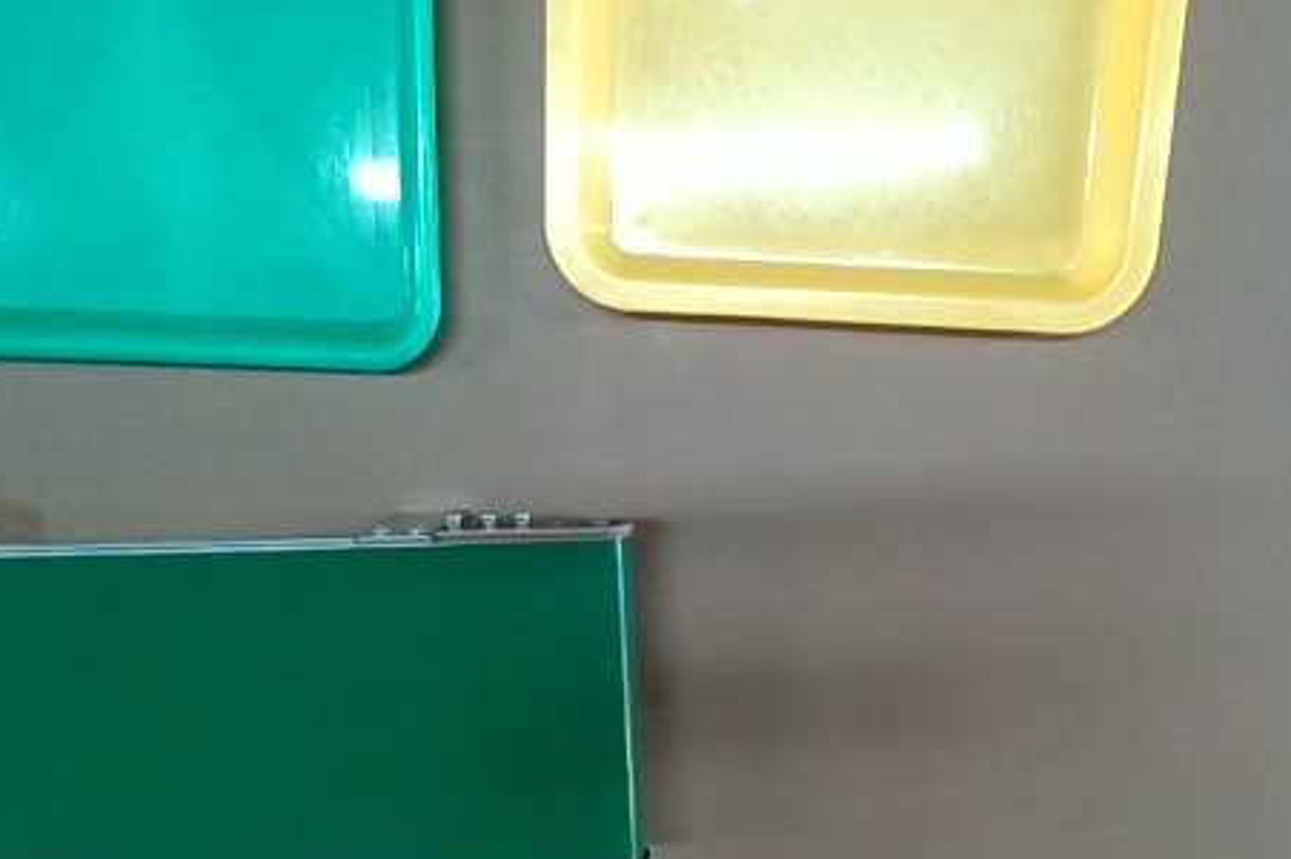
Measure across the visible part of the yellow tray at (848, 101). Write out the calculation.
Physical size ≈ 26.4 cm
Edge pixels: (548, 107), (1172, 107)
Size in pixels = 1172 - 548 = 624 px
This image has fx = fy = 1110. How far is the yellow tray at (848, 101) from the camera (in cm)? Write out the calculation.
Distance from the camera = focal length × physical size / size in pixels = 1110 × 26.4 / 624 = 47.0 cm
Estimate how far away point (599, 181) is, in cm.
48.8
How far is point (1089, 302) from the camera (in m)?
0.488
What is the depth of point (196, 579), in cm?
46.5
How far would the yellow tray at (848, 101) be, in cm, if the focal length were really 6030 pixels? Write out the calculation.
Distance from the camera = focal length × physical size / size in pixels = 6030 × 26.4 / 624 = 255.1 cm
